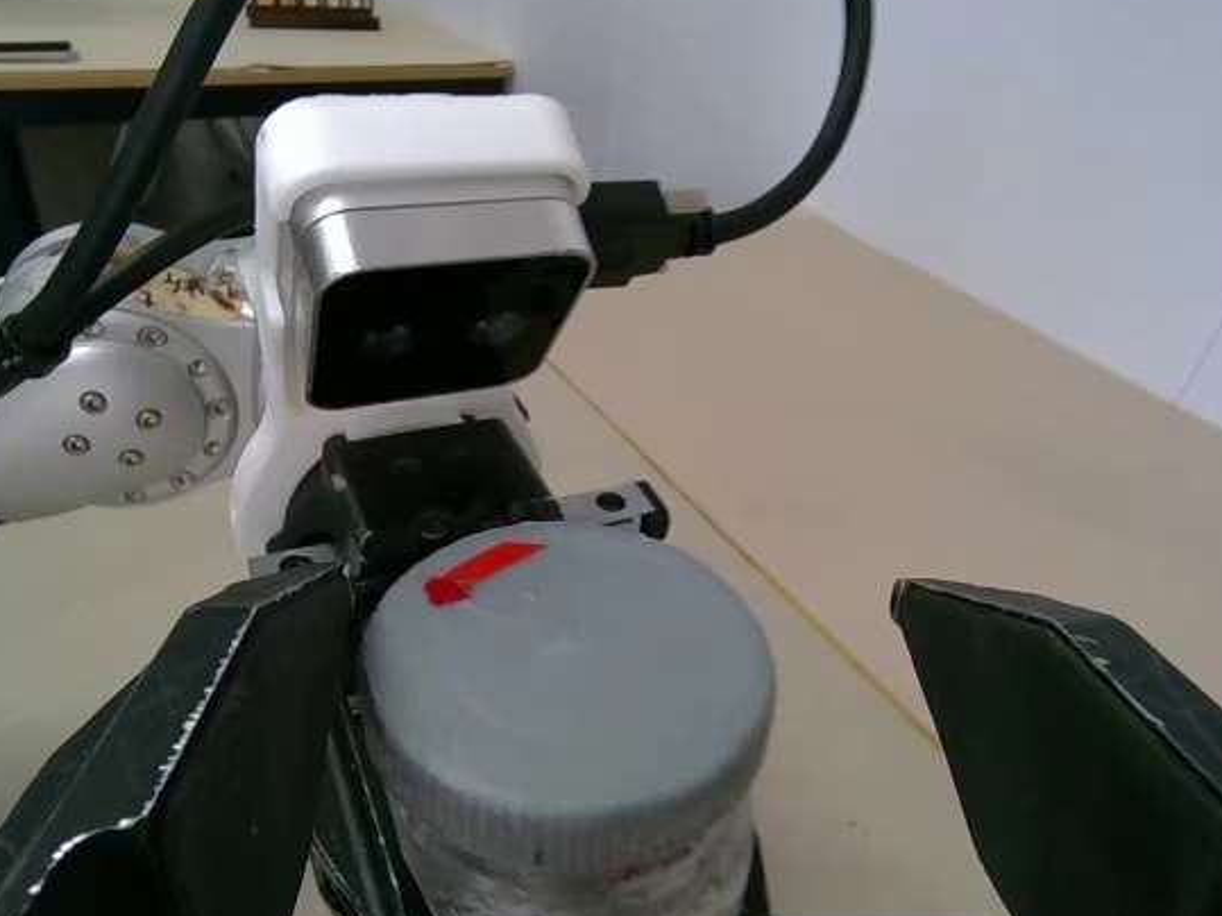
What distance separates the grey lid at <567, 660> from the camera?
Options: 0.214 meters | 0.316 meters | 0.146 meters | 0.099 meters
0.099 meters
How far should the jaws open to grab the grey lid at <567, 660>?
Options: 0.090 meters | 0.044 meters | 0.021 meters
0.044 meters
